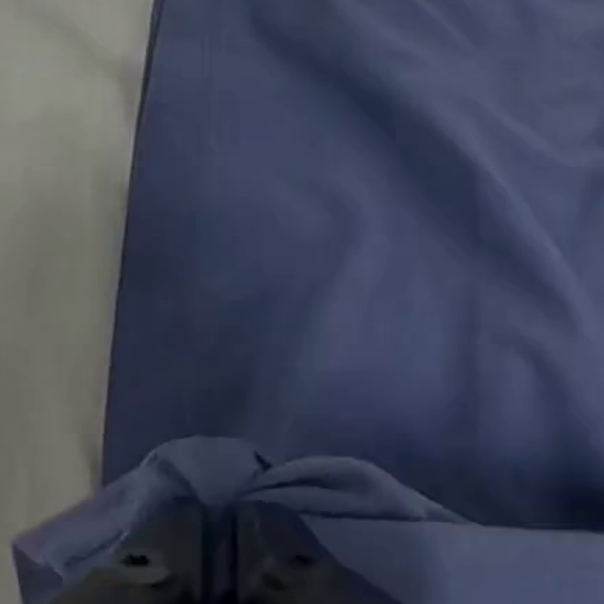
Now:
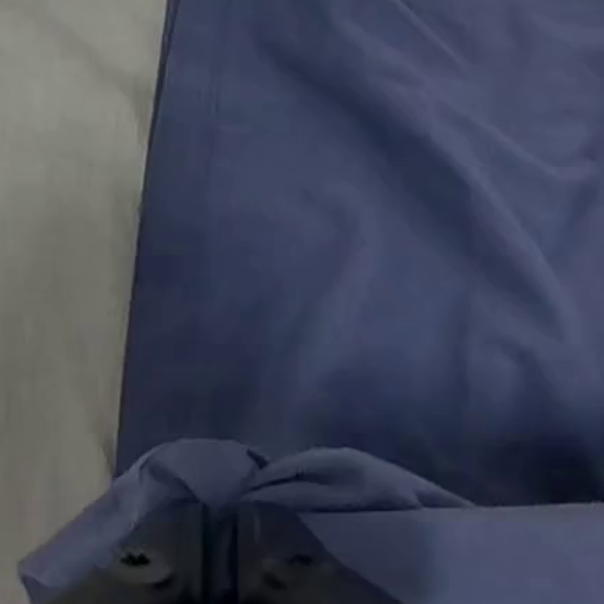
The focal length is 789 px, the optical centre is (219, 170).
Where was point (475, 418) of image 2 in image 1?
[486, 417]
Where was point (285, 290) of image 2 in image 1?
[283, 285]
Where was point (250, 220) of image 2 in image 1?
[245, 210]
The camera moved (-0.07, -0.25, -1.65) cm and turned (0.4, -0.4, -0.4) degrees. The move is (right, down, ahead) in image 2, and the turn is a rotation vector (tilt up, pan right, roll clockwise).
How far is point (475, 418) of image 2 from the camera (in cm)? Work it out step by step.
Match in image 1: (486, 417)
Lens distortion: too large to triangulate
Estimated depth ≈ 22.6 cm
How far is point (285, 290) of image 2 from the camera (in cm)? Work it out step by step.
Match in image 1: (283, 285)
Lens distortion: small
Corrected for the turn = (283, 285) rotated by (-0.4, 0.4, 0.4) degrees = (288, 291)
Parallax in x = 288 - 285 = 3 px, too small to triangulate
Estimated depth ≈ 24.2 cm
